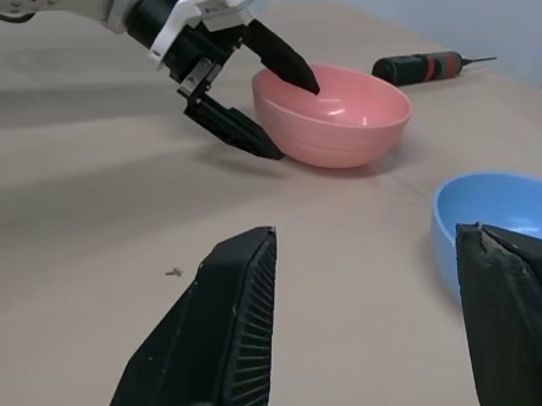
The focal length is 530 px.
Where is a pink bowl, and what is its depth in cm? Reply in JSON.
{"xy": [370, 112], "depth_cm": 46.7}
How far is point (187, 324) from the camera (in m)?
0.07
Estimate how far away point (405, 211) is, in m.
0.39
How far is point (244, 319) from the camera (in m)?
0.07
